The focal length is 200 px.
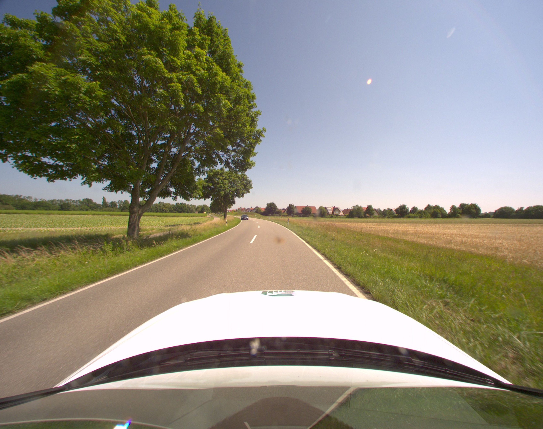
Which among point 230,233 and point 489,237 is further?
point 489,237

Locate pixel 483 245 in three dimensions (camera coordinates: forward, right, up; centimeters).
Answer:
(1247, 1279, -197)

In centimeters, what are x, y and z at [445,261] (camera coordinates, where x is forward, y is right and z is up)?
(643, 538, -149)

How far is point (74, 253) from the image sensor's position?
709cm

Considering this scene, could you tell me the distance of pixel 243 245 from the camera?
9906 mm

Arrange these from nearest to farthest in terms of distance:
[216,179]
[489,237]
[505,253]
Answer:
[505,253] → [489,237] → [216,179]

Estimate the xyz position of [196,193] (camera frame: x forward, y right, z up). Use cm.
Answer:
(1667, -645, 160)

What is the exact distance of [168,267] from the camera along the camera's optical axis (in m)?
5.98

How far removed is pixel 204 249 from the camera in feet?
29.5

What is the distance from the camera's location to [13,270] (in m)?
5.35

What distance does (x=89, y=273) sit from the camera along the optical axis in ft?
16.3

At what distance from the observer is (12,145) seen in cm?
693

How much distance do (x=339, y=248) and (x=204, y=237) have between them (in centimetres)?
886

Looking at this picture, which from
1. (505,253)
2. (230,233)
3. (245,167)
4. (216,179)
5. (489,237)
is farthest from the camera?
(216,179)

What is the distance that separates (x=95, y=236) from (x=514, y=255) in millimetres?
25398

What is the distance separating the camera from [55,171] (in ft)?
23.9

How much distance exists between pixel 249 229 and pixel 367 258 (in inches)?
590

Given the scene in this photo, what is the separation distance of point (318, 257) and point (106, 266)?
6239mm

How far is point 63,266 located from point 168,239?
5774 mm

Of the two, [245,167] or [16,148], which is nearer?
[16,148]

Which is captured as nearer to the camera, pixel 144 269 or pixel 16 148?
pixel 144 269

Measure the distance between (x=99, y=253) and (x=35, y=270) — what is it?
8.70 ft

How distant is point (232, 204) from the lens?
39813mm
